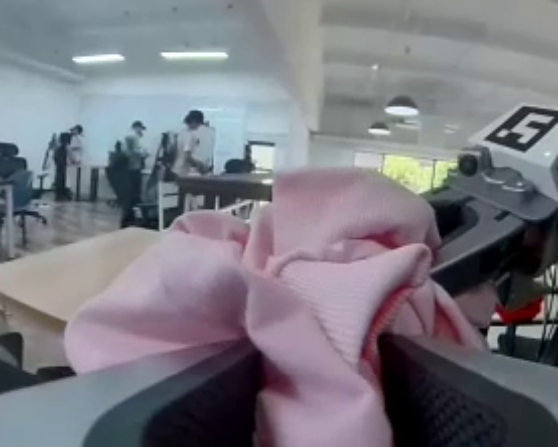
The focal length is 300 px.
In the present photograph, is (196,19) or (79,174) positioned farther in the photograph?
(79,174)

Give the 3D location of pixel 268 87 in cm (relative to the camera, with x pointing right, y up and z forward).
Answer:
(-21.9, 234.4, 496.3)

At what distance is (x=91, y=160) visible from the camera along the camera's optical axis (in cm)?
536.8

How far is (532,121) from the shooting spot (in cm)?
16.9

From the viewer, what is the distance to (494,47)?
352.0 centimetres

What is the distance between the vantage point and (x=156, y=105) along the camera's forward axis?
5.152m

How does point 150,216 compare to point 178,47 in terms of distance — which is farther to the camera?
point 178,47

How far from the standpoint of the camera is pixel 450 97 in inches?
191.76

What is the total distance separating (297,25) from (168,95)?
323.5cm

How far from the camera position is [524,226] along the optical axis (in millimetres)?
152

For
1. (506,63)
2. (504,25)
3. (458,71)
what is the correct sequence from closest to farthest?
1. (504,25)
2. (506,63)
3. (458,71)

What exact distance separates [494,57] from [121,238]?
5608 mm

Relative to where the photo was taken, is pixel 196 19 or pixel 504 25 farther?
pixel 196 19

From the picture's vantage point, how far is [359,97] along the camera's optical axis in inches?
205.31

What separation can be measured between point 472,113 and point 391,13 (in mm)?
2724

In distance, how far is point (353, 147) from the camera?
208.75 inches

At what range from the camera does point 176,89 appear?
5091 mm

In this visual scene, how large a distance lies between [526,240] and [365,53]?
5632 millimetres

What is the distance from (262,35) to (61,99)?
497.8 cm

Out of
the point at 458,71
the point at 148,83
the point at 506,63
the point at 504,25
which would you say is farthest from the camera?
the point at 148,83

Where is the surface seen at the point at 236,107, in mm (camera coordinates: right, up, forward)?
(-770, 1989, 5058)

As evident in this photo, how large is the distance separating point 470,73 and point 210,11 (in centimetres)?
451.9

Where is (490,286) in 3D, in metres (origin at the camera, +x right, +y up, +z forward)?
(0.140, -0.047, 0.175)
